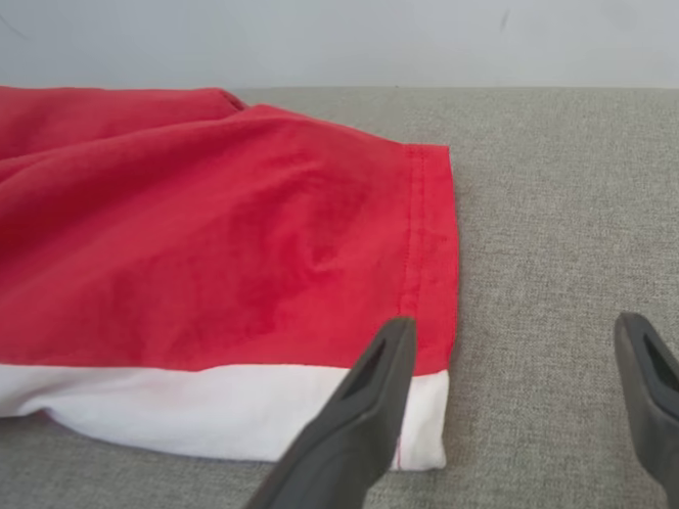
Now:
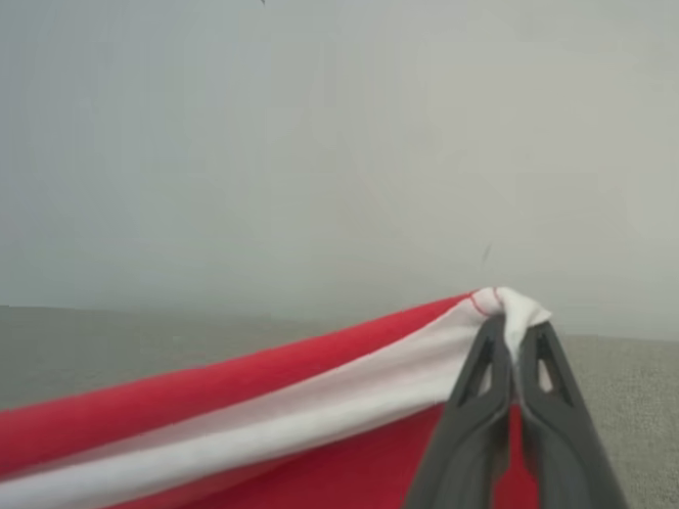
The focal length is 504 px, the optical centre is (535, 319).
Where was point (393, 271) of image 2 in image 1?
[399, 39]
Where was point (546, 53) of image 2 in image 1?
out of view
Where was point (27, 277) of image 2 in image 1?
[6, 81]
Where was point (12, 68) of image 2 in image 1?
out of view
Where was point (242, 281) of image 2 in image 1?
[235, 64]
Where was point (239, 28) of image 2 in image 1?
out of view
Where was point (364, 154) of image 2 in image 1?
out of view
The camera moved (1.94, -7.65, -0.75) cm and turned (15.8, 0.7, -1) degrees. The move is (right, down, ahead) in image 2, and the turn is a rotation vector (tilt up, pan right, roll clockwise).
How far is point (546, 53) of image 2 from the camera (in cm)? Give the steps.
In image 1: out of view, so can't triangulate
Depth by eye ~ 39.9 cm
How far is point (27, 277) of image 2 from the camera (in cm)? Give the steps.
In image 1: (6, 81)
Lens distortion: too large to triangulate
Depth by eye ~ 61.2 cm
